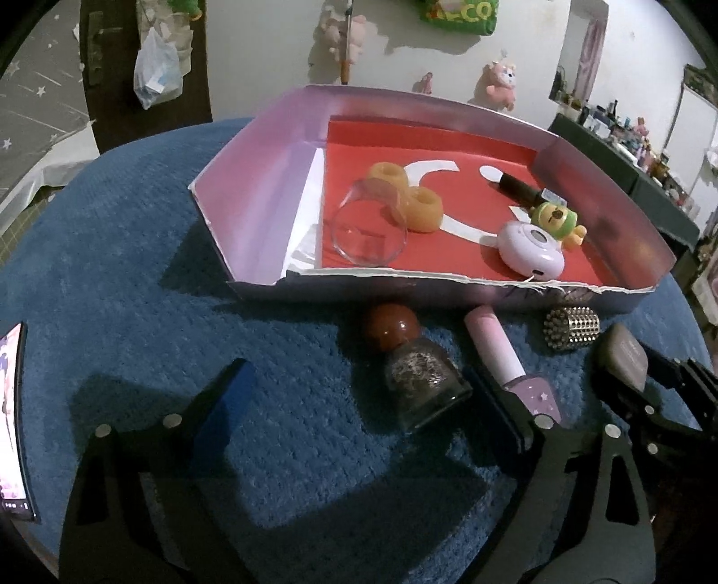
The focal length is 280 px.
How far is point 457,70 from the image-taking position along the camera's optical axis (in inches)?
37.08

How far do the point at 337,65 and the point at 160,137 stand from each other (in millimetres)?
1029

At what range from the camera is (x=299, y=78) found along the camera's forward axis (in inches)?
39.73

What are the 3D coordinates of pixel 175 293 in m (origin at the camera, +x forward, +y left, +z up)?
(0.135, 0.104, -0.004)

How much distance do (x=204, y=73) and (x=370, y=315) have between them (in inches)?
58.42

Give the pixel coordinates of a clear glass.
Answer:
(370, 229)

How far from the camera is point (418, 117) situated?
0.816 ft

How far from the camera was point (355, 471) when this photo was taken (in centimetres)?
9.1

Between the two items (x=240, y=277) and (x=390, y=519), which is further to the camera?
(x=240, y=277)

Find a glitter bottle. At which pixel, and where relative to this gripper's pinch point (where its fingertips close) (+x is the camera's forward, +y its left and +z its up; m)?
(420, 378), offset (-0.034, -0.024, 0.001)

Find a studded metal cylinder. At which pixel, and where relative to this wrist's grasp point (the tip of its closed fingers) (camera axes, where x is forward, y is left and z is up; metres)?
[571,327], offset (-0.016, -0.115, 0.013)

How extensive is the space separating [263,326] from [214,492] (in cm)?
8.2

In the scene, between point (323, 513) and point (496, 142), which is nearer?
point (323, 513)

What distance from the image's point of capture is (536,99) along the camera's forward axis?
973 mm

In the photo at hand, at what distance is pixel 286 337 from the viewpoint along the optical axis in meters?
0.126

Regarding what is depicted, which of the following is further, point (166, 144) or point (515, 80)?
point (515, 80)

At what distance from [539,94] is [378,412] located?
165.2 centimetres

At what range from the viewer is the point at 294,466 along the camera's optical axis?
90 mm

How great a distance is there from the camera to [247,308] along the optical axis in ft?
0.439

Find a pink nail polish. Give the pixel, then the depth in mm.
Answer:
[507, 364], 108 mm

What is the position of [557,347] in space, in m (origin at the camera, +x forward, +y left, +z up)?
(0.123, -0.113, -0.034)
